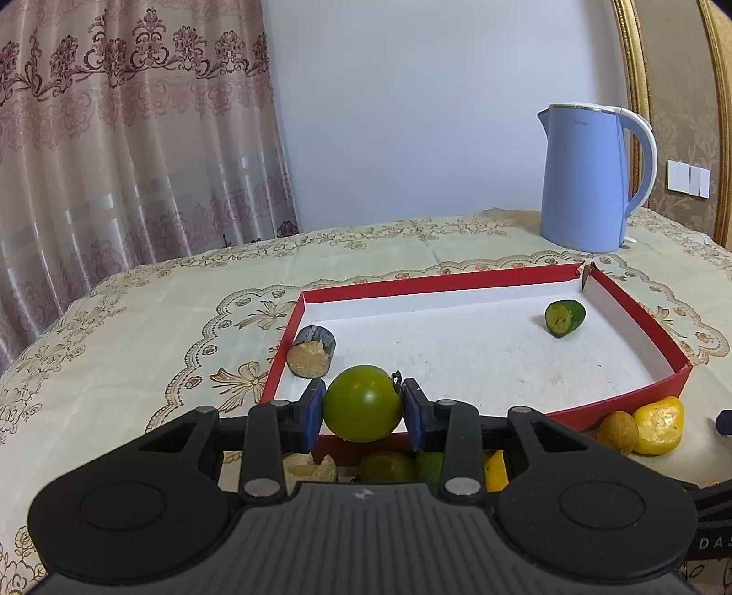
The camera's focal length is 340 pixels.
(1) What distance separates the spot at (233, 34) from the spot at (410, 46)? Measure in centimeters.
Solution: 63 centimetres
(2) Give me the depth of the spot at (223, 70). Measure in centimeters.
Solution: 92 centimetres
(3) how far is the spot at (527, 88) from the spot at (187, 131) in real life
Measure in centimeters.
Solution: 105 centimetres
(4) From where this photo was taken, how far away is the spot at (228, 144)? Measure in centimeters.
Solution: 104 centimetres
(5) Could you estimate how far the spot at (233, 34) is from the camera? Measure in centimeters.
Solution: 87 centimetres
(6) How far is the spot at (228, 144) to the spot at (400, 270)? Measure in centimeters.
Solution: 95 centimetres
